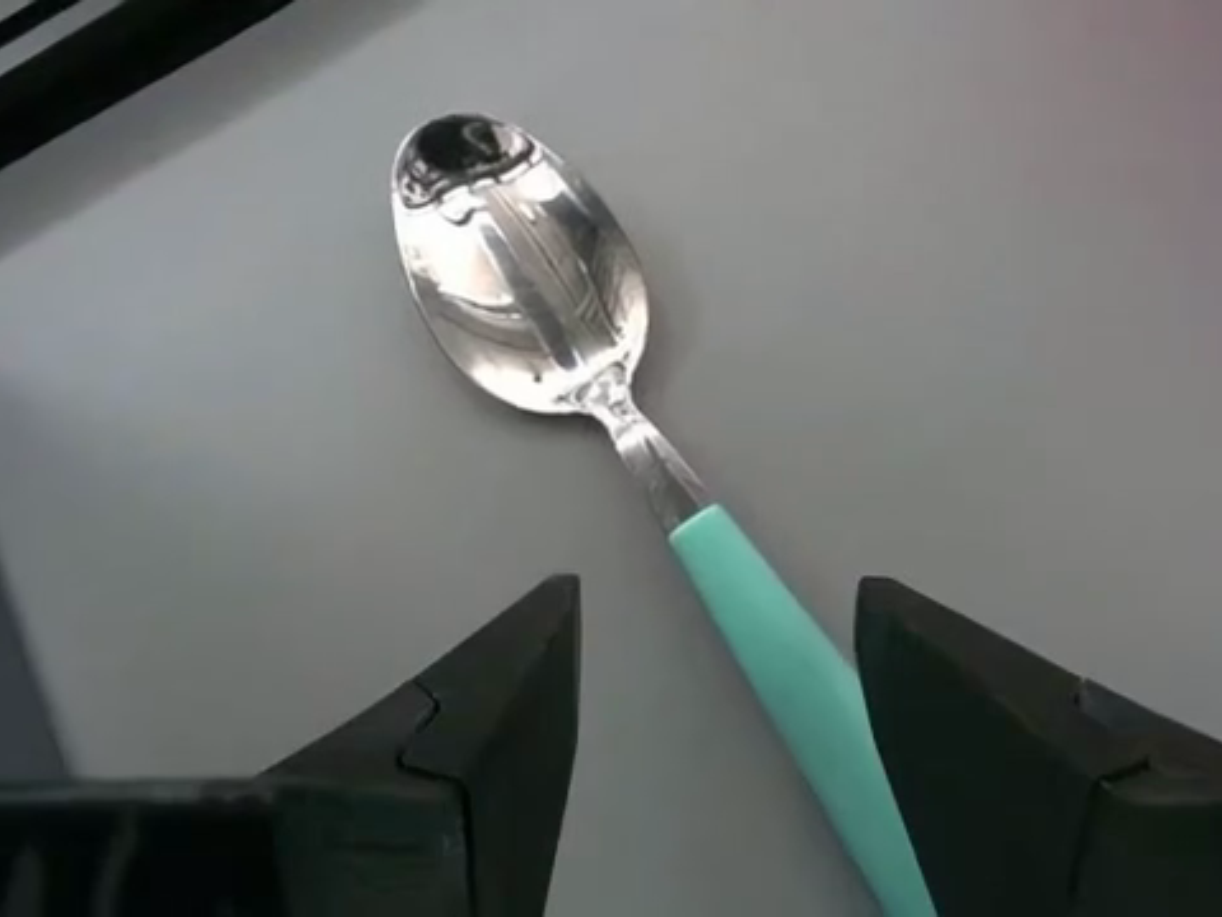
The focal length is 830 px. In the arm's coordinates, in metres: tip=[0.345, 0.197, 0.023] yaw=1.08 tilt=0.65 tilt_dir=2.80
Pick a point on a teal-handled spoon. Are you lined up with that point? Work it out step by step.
Teal-handled spoon: pixel (780, 648)
Spot straight below the gripper: (725, 622)
Gap right in the picture ≈ 0.009 m
Gap up in the picture ≈ -0.003 m
Picture right, in the arm's axes = (cos(yaw), sin(yaw)) = (cos(1.08), sin(1.08)) = (0.471, 0.882)
Picture up, in the arm's axes = (-sin(yaw), cos(yaw)) = (-0.882, 0.471)
Move = gap right × picture right + gap up × picture up = 0.009 × (0.471, 0.882) + (-0.003) × (-0.882, 0.471) = (0.007, 0.007) m
New position = tip + move = (0.345, 0.197) + (0.007, 0.007) = (0.352, 0.204) m
Distance to move = √(0.007² + 0.007²) = 0.010 m
Lined up (within 0.02 m)? 0.010 < 0.02, so yes
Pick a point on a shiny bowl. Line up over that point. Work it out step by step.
Shiny bowl: pixel (518, 250)
Spot straight below the gripper: (725, 622)
Gap right in the picture ≈ -0.033 m
Gap up in the picture ≈ 0.063 m
Picture right, in the arm's axes = (cos(yaw), sin(yaw)) = (cos(1.08), sin(1.08)) = (0.471, 0.882)
Picture up, in the arm's axes = (-sin(yaw), cos(yaw)) = (-0.882, 0.471)
Move = gap right × picture right + gap up × picture up = -0.033 × (0.471, 0.882) + 0.063 × (-0.882, 0.471) = (-0.071, 0.001) m
New position = tip + move = (0.345, 0.197) + (-0.071, 0.001) = (0.274, 0.198) m
Distance to move = √((-0.071)² + 0.001²) = 0.071 m
Lined up before moving (within 0.02 m)? 0.071 ≥ 0.02, so no
